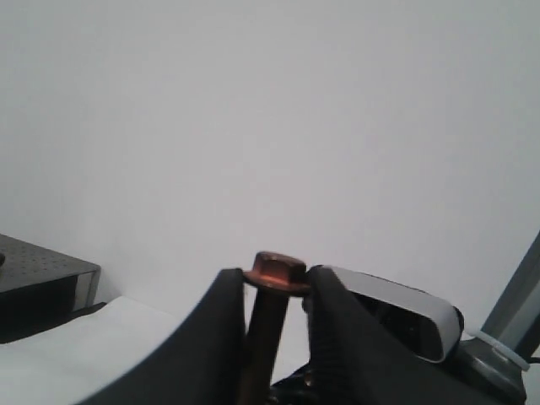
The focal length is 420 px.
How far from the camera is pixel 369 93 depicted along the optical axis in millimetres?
731

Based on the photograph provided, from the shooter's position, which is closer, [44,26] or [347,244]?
[347,244]

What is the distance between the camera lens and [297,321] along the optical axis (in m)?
0.75

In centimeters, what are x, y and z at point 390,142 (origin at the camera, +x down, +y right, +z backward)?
(-7.4, 20.7, -72.3)

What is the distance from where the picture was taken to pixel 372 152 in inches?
28.70

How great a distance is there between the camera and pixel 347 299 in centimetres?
9.6

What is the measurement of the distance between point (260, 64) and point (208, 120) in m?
0.14

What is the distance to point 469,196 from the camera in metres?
0.69

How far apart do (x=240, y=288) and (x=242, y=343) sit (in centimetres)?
1.6

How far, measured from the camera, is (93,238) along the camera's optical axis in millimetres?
848

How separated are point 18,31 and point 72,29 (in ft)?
0.41

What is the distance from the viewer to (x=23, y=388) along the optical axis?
19.08 inches

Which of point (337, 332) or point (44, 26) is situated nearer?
point (337, 332)

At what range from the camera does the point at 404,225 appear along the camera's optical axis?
2.345 feet

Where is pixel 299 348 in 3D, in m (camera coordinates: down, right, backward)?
(0.293, 0.051, -0.746)

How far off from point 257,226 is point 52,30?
1.920ft

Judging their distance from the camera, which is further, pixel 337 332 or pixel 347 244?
pixel 347 244

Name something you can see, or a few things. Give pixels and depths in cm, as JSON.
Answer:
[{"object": "bolt", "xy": [272, 315], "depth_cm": 11.4}]
